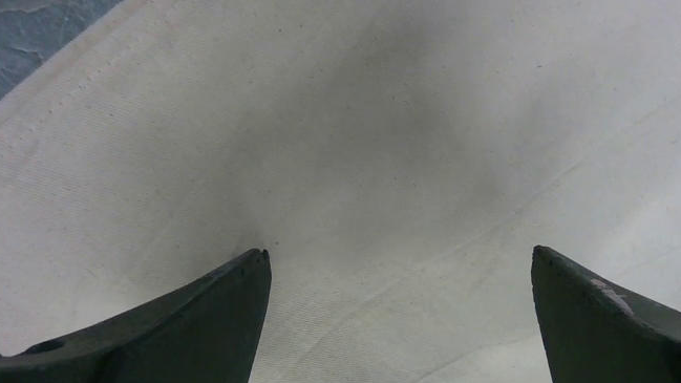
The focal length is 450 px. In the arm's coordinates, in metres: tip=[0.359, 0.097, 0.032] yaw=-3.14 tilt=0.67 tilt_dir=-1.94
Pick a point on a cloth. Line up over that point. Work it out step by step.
Cloth: pixel (396, 114)
Spot straight below the gripper: (386, 242)
Error right in the picture ≈ 0.004 m
Error up in the picture ≈ 0.046 m
Picture right, in the arm's axes = (cos(yaw), sin(yaw)) = (cos(-3.14), sin(-3.14)) = (-1.000, -0.002)
Picture up, in the arm's axes = (-sin(yaw), cos(yaw)) = (0.002, -1.000)
Move = error right · picture right + error up · picture up = 0.004 · (-1.000, -0.002) + 0.046 · (0.002, -1.000) = (-0.004, -0.046) m
Target = tip + move = (0.359, 0.097) + (-0.004, -0.046) = (0.355, 0.051) m
Length of the move = √((-0.004)² + (-0.046)²) = 0.046 m
Lined up already (within 0.02 m)? 0.046 ≥ 0.02, so no
